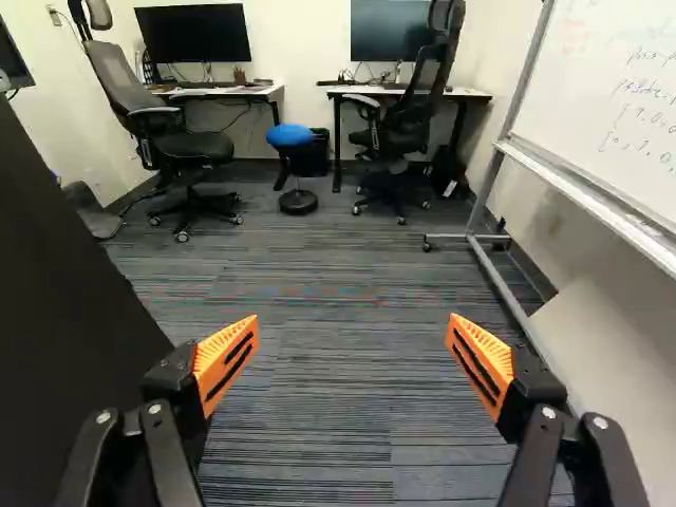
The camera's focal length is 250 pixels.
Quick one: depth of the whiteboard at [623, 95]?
66 cm
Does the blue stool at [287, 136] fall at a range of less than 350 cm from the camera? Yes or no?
yes
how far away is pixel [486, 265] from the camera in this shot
136 cm
